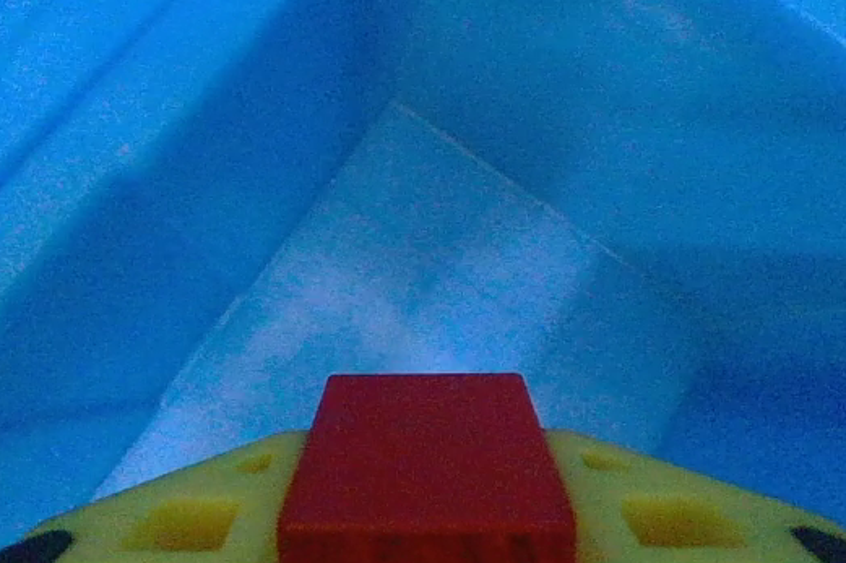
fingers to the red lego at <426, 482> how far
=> 2.3 centimetres, roughly.
